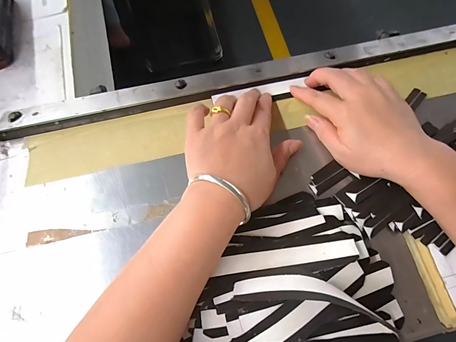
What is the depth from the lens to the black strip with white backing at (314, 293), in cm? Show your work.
Opposite edges: (233, 296), (395, 328)
Actual span across the view: about 12.8 cm
Apparent span = sqrt((395 - 233)^2 + (328 - 296)^2) = 165 px
Focal length: about 290 px
Distance from the camera = focal length * actual span / apparent span = 290 * 12.8 / 165 = 22.5 cm
